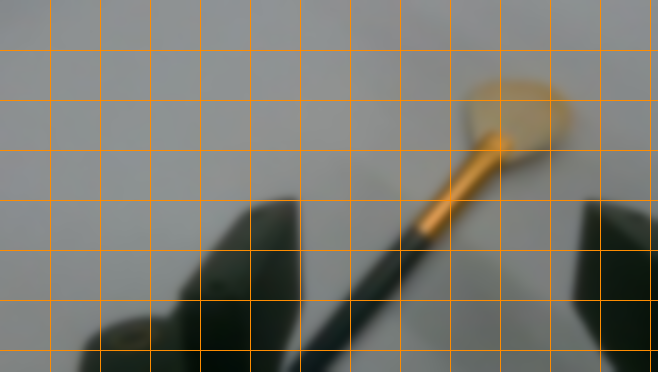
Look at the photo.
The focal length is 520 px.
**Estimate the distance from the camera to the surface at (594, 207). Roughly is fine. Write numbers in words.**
nine centimetres

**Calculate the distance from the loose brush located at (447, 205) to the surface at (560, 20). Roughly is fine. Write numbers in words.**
eight centimetres

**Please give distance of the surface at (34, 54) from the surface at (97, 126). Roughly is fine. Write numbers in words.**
four centimetres

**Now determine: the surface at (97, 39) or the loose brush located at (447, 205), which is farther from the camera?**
the surface at (97, 39)

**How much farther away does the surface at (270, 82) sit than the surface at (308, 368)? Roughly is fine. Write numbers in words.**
three centimetres

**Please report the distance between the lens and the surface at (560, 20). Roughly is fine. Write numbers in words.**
sixteen centimetres

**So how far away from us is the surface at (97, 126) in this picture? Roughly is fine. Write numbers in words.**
seventeen centimetres

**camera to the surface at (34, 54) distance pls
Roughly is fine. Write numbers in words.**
eighteen centimetres

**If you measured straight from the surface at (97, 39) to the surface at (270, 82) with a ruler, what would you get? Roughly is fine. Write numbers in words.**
six centimetres

